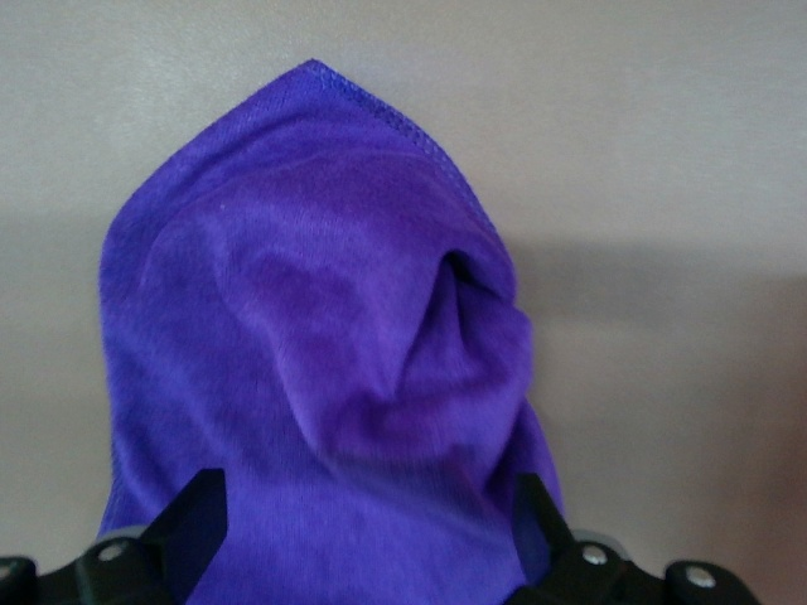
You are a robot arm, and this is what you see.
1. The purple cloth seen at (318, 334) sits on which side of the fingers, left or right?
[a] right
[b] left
[b] left
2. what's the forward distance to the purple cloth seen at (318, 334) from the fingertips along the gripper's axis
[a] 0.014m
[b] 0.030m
[a] 0.014m
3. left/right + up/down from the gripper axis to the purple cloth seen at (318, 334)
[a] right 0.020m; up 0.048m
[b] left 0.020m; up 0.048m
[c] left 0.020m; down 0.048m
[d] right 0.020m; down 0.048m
[b] left 0.020m; up 0.048m
